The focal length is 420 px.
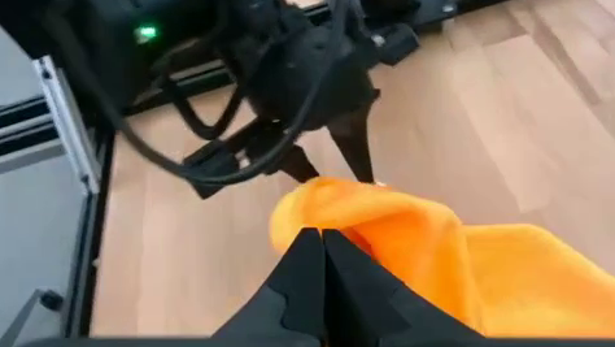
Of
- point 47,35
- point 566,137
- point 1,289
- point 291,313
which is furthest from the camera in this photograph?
point 1,289

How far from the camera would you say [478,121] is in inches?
15.38

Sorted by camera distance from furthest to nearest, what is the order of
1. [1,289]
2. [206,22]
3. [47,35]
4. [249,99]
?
[1,289] > [47,35] > [249,99] > [206,22]

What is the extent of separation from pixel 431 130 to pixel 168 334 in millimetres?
292

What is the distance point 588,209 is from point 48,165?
72.67 inches

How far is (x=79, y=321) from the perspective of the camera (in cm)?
36.0

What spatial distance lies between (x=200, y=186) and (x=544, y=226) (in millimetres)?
256

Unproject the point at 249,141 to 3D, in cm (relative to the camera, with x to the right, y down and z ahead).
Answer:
(-3.8, -2.1, 27.2)

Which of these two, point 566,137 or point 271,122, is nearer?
point 271,122

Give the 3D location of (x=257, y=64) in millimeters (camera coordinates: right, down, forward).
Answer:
(-30, -65, 250)

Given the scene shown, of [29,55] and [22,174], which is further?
[22,174]

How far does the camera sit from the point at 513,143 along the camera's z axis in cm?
37.0

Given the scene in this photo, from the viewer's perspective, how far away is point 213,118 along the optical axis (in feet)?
1.536

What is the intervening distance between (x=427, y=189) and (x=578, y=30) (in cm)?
23.4

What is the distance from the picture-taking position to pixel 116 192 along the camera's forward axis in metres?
0.441

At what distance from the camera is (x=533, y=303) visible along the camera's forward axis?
0.287 m

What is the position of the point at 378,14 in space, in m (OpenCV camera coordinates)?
(0.077, -0.173, 0.465)

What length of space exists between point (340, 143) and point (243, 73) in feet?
0.319

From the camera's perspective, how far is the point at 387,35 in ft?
0.996

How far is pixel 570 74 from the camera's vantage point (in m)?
0.398

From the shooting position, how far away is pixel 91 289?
1.258ft

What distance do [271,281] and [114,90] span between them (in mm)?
184

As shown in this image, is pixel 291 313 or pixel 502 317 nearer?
pixel 291 313
